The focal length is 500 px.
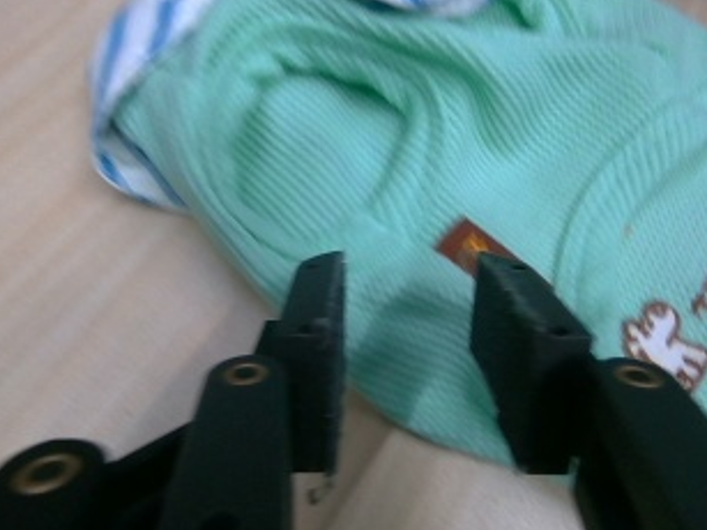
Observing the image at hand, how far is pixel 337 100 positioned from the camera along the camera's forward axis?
5.91 inches

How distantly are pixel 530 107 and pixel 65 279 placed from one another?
14.2 cm

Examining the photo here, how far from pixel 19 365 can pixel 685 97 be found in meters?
0.21

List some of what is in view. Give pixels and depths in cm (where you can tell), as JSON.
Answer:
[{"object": "green fabric", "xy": [523, 183], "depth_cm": 14.8}, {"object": "small brown label", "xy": [468, 240]}]

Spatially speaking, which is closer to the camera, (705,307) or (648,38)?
(705,307)

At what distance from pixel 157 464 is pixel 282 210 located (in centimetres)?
7.6

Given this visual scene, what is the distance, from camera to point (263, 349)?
7.9 centimetres

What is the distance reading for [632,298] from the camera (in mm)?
141

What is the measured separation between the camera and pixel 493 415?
117 millimetres

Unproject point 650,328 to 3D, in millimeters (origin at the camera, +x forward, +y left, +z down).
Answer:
(138, -84, 18)

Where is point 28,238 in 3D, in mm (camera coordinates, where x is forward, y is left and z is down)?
(139, 89, -7)

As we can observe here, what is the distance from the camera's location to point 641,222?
149 millimetres

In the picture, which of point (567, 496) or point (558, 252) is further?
point (558, 252)

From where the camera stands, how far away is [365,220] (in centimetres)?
12.9

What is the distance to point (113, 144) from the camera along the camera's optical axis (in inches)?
5.61

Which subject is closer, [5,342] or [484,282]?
[484,282]

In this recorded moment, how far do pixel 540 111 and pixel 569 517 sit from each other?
0.11m

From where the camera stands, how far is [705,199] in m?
0.15
